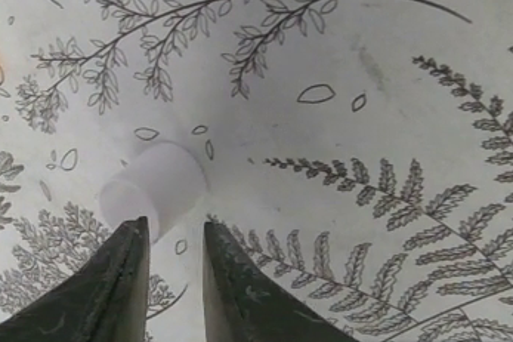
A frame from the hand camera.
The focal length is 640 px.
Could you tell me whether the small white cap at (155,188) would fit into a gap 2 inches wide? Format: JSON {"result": true}
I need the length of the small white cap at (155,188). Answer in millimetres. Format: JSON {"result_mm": 27}
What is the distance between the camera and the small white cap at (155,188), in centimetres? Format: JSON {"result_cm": 15.8}
